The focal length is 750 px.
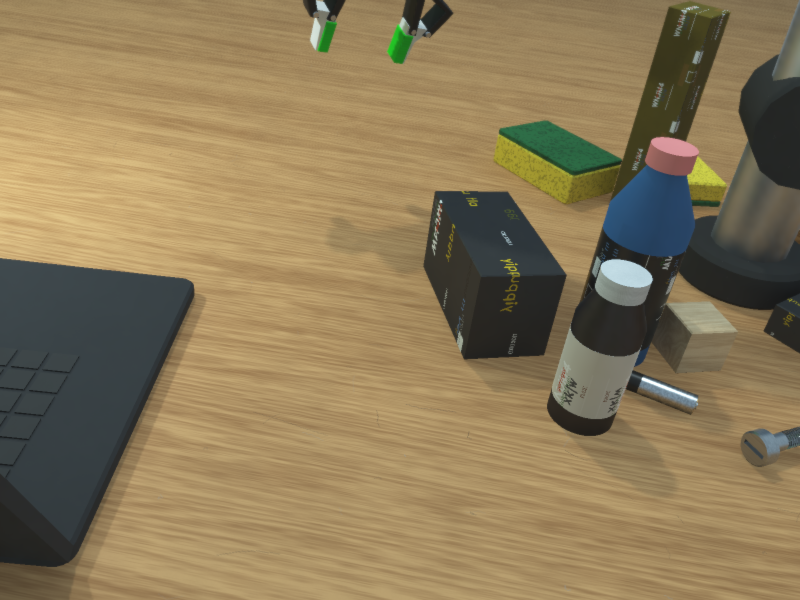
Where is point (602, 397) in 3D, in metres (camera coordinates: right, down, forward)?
(0.125, 0.060, 0.465)

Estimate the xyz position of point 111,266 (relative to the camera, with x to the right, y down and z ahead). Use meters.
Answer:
(-0.221, -0.026, 0.579)

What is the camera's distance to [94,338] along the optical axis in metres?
0.488

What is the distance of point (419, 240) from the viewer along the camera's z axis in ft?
2.188

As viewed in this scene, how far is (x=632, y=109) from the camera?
1.033 metres

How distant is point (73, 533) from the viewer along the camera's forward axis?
367mm

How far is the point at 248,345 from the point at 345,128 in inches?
16.20

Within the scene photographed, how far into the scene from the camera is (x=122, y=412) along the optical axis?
17.20 inches

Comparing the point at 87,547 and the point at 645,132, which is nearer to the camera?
the point at 87,547

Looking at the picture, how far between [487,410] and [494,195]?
7.34 inches

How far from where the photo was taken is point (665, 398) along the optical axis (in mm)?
510

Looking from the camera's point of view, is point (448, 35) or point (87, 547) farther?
point (448, 35)

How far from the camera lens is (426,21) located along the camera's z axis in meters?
0.660

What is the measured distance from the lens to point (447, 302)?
0.567m

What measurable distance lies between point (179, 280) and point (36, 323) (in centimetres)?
10.1

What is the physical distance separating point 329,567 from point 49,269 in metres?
0.315

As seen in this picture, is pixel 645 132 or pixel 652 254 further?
pixel 645 132
